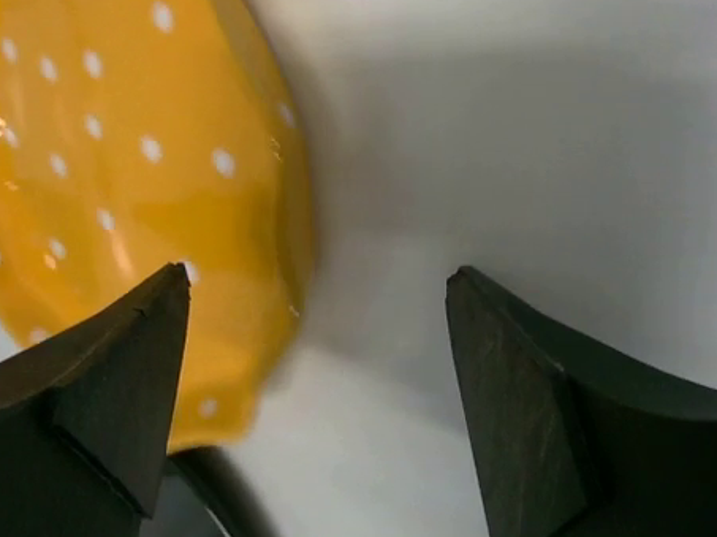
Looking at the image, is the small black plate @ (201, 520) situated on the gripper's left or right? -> left
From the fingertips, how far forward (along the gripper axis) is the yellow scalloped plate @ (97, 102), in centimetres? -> 6.8
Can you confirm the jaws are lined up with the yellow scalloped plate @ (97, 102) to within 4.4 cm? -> No
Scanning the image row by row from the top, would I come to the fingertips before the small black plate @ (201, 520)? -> Yes
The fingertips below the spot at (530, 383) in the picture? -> No
